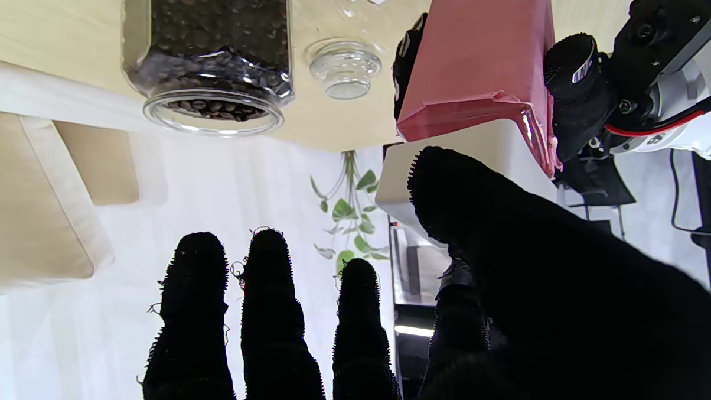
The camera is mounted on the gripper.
How far from the camera would you say the surface at 12,213 is?
(A) 36.9 centimetres (B) 18.9 centimetres
(A) 36.9 centimetres
the depth at the surface at 333,216?
(A) 104.8 centimetres (B) 180.2 centimetres (C) 309.7 centimetres
(A) 104.8 centimetres
So is the surface at 206,130 further from the camera than 10 centimetres, would you say?
(A) Yes (B) No
(A) Yes
Length of the straight line joining the surface at 55,127 and the surface at 333,216?
(A) 36.9 centimetres (B) 141.0 centimetres (C) 275.4 centimetres (D) 72.2 centimetres
(D) 72.2 centimetres
Which is more close to camera, the surface at 287,23 or the surface at 55,127?
(A) the surface at 55,127 (B) the surface at 287,23
(B) the surface at 287,23
